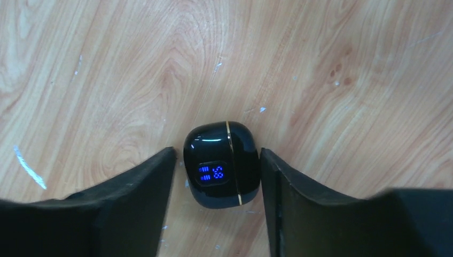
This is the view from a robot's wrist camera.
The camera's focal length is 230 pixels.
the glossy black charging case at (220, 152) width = 4.3 centimeters.
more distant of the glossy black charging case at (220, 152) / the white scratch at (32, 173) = The white scratch.
